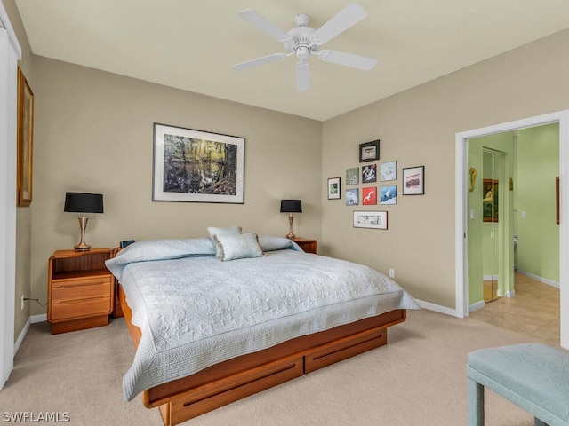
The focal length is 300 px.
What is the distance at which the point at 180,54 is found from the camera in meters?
2.99

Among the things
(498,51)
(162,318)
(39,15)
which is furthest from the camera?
(498,51)

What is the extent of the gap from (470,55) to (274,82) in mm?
2084

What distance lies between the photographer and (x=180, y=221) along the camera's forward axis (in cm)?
387

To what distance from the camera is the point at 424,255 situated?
144 inches

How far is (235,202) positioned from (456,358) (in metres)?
3.09

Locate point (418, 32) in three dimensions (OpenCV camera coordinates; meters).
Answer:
(1.17, -1.58, 2.61)

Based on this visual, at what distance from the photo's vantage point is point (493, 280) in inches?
165

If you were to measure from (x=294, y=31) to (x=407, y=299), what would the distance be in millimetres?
2356

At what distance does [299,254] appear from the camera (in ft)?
11.5

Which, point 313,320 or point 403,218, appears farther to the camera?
point 403,218

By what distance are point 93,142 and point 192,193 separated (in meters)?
1.22

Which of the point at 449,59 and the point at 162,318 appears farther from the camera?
the point at 449,59

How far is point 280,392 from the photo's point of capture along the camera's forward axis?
1.92 meters

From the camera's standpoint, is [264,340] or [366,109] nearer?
[264,340]

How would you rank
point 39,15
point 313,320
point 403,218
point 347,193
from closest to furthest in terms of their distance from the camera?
point 313,320, point 39,15, point 403,218, point 347,193

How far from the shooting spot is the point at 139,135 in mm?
3607

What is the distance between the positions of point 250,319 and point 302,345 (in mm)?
486

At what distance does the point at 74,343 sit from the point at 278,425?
2030mm

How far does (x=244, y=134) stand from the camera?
14.4 ft

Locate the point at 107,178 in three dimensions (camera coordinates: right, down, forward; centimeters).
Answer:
(-203, -39, 342)

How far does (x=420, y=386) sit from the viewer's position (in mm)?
1990

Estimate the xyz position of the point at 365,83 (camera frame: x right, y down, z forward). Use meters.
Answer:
(1.00, -1.59, 3.67)
